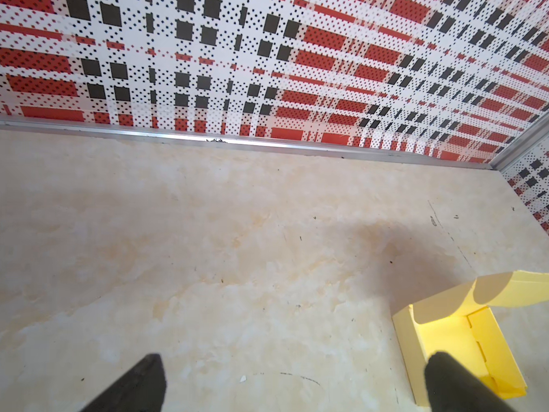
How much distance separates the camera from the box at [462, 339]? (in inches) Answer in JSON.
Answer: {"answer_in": 14.7}
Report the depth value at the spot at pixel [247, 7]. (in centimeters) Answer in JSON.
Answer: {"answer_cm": 36.3}
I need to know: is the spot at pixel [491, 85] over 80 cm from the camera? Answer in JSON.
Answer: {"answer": false}
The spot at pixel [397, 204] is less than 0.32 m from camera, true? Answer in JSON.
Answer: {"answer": false}
